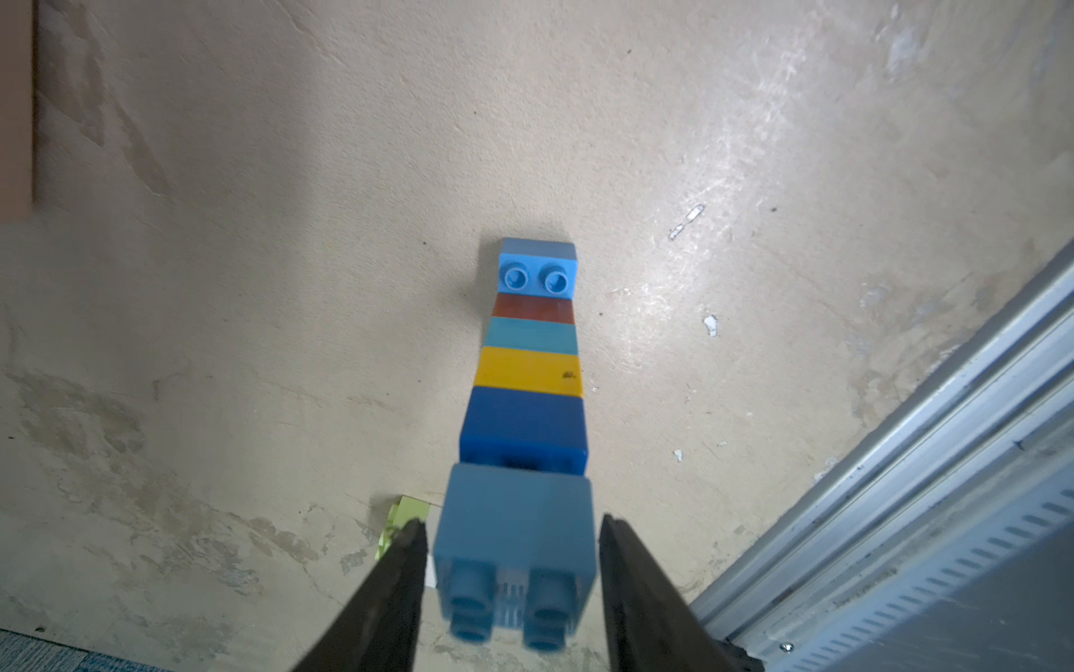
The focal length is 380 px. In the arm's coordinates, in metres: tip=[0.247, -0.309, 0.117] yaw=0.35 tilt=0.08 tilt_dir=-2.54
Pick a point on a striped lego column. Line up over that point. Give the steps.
Striped lego column: pixel (526, 373)
Going straight down, the gripper lands at: (520, 538)
Gap right in the image: about 0.000 m
Gap up in the image: about 0.027 m
Image right, in the arm's axes = (cos(yaw), sin(yaw)) = (cos(0.35), sin(0.35)) = (0.939, 0.343)
Image up, in the arm's axes = (-sin(yaw), cos(yaw)) = (-0.343, 0.939)
Move = gap right * image right + gap up * image up = 0.000 * (0.939, 0.343) + 0.027 * (-0.343, 0.939) = (-0.009, 0.025) m
New position = tip + move = (0.247, -0.309) + (-0.009, 0.025) = (0.238, -0.284) m
Length of the move = sqrt((-0.009)^2 + 0.025^2) = 0.027 m
Lined up before moving (within 0.02 m)? 0.027 >= 0.02, so no
